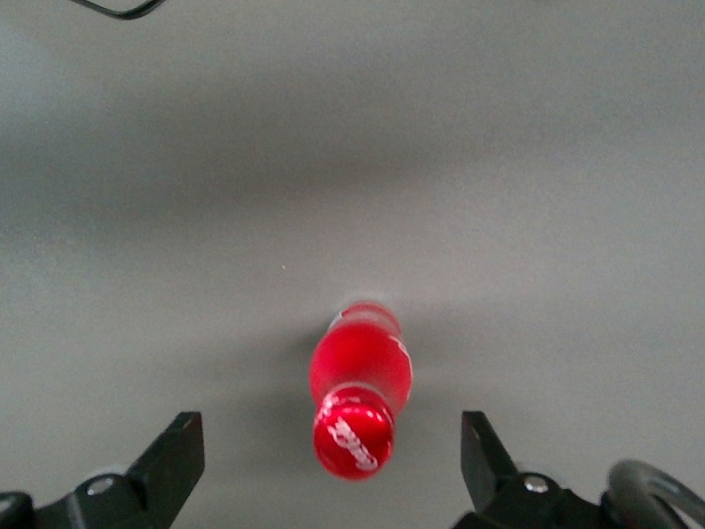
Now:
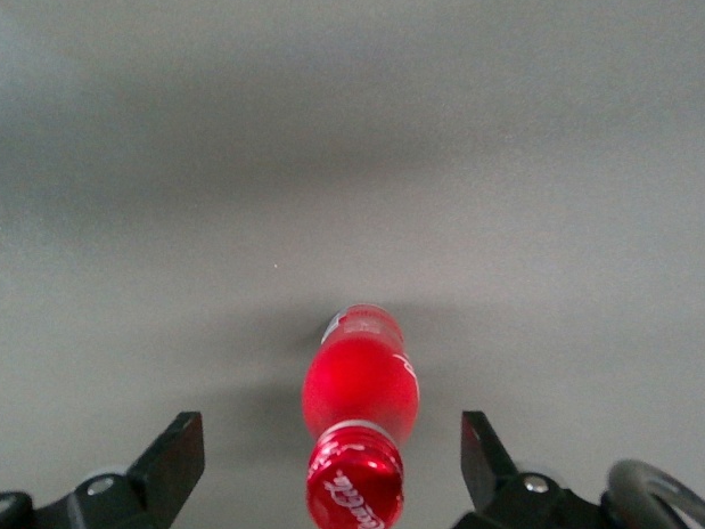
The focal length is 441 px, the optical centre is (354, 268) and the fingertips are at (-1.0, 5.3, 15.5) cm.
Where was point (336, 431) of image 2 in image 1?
[337, 390]
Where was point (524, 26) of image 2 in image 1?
[506, 46]
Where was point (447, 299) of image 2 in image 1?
[441, 295]
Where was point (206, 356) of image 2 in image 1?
[212, 362]
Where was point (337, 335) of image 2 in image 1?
[340, 322]
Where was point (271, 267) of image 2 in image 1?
[279, 268]
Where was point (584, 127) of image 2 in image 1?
[563, 134]
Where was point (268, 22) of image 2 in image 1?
[274, 47]
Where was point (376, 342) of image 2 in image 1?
[374, 326]
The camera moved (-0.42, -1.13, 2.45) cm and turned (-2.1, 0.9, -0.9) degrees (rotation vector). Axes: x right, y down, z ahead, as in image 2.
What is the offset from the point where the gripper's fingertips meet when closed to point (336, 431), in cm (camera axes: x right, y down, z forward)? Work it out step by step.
Match in image 1: (337, 390)
Lens distortion: small
Corrected for the turn = (337, 390) rotated by (2.1, -0.9, 0.9) degrees = (328, 373)
Disparity in y = 373 − 431 = -58 px
Pixels from centre = 373 − 268 = 105 px
Depth = (focal length × move down − pixels from centre × move ahead) ÷ disparity = (441 × (-1.13) − 105 × 2.45) ÷ (-58) = (-498.33 − 257.25) ÷ (-58) = -755.58 ÷ (-58) = 13.0 cm
Right of the camera = (x − centre x) × depth ÷ focal length = (336 − 354) × 13.0 ÷ 441 = -0.5 cm
Down from the camera = (y − centre y) × depth ÷ focal length = (431 − 268) × 13.0 ÷ 441 = 4.8 cm
Offset = (right, down, depth) − fingertips = (-0.5, 4.8, 13.0) − (-1.0, 5.3, 15.5) = (0.5, -0.5, -2.5) cm
If I closed now, would that point be between the fingertips? yes
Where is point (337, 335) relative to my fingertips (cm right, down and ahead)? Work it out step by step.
Match in image 1: (340, 322)
Lens distortion: small
Corrected for the turn = (340, 322) rotated by (2.1, -0.9, 0.9) degrees = (332, 305)
Disparity in y = 305 − 335 = -30 px
Pixels from centre = 305 − 268 = 37 px
Depth = (focal length × move down − pixels from centre × move ahead) ÷ disparity = (441 × (-1.13) − 37 × 2.45) ÷ (-30) = (-498.33 − 90.65) ÷ (-30) = -588.98 ÷ (-30) = 19.6 cm
Right of the camera = (x − centre x) × depth ÷ focal length = (337 − 354) × 19.6 ÷ 441 = -0.8 cm
Down from the camera = (y − centre y) × depth ÷ focal length = (335 − 268) × 19.6 ÷ 441 = 3.0 cm
Offset = (right, down, depth) − fingertips = (-0.8, 3.0, 19.6) − (-1.0, 5.3, 15.5) = (0.2, -2.3, 4.1) cm
If I closed now, would that point be between the fingertips? no
